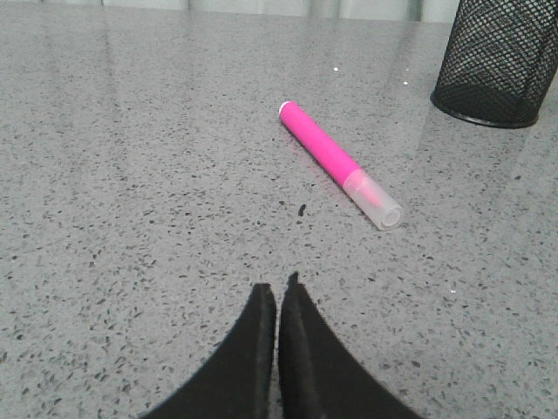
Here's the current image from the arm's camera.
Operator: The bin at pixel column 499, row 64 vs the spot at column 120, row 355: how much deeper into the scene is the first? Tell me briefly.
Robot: 154 millimeters.
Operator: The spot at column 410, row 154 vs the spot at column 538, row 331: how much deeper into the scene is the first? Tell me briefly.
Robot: 111 millimeters.
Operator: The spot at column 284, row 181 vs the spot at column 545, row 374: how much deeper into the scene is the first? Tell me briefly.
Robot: 93 millimeters.
